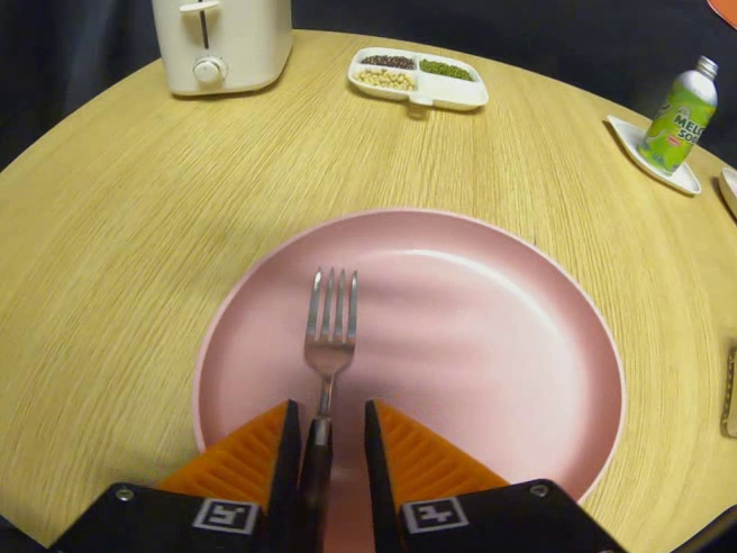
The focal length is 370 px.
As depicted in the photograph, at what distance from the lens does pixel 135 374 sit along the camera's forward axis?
0.158 meters

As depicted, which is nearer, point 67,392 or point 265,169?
point 67,392

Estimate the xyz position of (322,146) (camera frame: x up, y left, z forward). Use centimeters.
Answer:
(12.3, 3.6, 28.5)

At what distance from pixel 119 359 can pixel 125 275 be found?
0.204ft

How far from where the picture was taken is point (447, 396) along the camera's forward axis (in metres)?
0.168

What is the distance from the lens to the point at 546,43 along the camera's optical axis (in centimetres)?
49.0

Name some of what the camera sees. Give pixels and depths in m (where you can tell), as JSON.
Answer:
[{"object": "green bottle", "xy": [680, 116]}, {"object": "pink plate", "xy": [492, 345], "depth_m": 0.185}, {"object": "silver fork", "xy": [330, 323], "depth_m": 0.180}, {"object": "white toaster", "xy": [223, 28], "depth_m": 0.244}]

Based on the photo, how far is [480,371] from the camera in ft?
0.579

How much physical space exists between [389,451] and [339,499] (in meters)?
0.057

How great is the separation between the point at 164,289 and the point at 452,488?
18.6 cm

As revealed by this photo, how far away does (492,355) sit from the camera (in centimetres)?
18.2

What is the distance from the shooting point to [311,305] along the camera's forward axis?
0.184 m

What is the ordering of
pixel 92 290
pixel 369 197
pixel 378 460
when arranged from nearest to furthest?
1. pixel 378 460
2. pixel 92 290
3. pixel 369 197

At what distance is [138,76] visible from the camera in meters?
0.362

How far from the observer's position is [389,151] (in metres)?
0.292

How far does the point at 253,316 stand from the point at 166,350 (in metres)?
0.055

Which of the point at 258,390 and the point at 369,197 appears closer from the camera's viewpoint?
the point at 258,390

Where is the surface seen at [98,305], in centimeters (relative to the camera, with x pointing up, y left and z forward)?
(-2.2, 16.0, 17.7)
